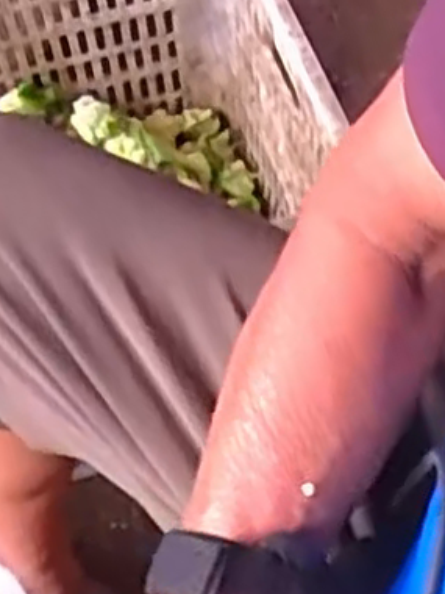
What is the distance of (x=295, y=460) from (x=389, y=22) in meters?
0.91

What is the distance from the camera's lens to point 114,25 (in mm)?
943

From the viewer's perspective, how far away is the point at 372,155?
37.2cm

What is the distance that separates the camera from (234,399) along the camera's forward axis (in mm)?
379

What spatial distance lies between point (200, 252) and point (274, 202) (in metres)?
0.53

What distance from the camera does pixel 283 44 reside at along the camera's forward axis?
0.76m

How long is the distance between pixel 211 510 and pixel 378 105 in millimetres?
159

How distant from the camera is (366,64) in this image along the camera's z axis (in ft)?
3.76

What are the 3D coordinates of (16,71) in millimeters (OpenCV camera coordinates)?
(-193, -212, 961)

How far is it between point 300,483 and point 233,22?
0.65 m

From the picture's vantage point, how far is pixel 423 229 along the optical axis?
36.7 centimetres

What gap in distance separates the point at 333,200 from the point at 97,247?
0.12 meters

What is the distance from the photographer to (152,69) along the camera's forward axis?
39.68 inches

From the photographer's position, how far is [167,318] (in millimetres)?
453

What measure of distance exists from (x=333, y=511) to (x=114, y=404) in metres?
0.12

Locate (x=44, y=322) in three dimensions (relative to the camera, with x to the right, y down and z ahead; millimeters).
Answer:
(-75, 10, 445)

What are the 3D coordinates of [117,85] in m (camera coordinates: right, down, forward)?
(-0.104, -0.210, 1.013)

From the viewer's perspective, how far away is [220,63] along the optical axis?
101.2cm
